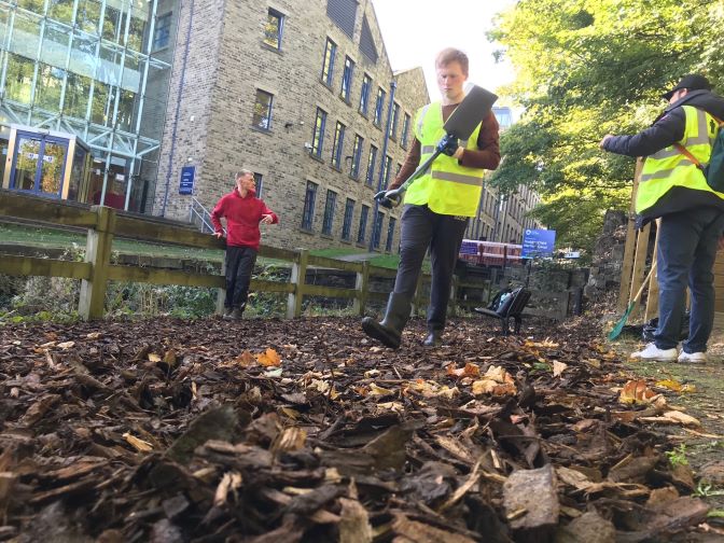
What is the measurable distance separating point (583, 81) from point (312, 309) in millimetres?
6797

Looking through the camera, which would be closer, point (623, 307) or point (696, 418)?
point (696, 418)

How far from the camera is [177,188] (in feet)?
70.1

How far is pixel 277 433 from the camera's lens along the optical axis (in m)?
1.24

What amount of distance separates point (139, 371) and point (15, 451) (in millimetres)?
1075

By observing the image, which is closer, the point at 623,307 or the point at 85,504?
the point at 85,504

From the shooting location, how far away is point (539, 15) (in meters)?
14.6

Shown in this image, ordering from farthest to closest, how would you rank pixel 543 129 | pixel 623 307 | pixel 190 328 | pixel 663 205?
pixel 543 129
pixel 623 307
pixel 190 328
pixel 663 205

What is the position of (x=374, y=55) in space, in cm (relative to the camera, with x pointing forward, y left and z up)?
(2948, -67, 1165)

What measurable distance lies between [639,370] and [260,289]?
4.95 m

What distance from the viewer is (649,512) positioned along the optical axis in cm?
113

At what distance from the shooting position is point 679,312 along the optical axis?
11.9 ft

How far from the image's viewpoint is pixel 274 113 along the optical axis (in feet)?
74.1

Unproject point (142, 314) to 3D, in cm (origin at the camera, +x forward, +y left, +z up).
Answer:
(632, 253, -49)

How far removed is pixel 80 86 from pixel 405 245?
879 inches

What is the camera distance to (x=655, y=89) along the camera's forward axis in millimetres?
10047

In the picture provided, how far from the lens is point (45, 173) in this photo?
19266mm

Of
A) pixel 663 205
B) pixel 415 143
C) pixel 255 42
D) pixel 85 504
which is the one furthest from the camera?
pixel 255 42

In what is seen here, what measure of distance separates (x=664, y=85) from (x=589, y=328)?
15.1 ft

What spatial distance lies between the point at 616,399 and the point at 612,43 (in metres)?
9.33

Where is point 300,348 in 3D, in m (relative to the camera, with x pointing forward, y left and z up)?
(3.82, 0.43, -0.54)

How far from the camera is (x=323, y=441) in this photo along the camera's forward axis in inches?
54.8

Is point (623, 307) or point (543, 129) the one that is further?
point (543, 129)
